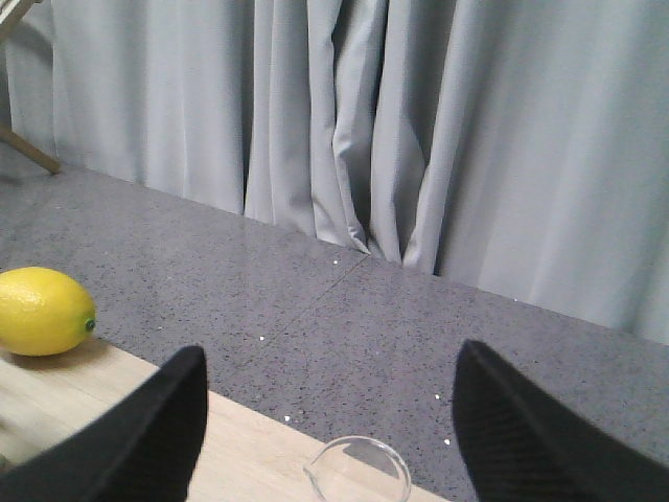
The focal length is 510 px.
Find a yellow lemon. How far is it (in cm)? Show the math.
Pixel: (47, 309)
Opposite edges: (47, 269), (47, 354)
Size in the image = 354 − 269 = 85 px
Real size ≈ 6.1 cm
Distance = focal length × real size ÷ size in the image = 510 × 6.1 ÷ 85 = 36.6 cm
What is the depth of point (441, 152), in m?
0.562
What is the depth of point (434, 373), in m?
0.447
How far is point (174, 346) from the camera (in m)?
0.446
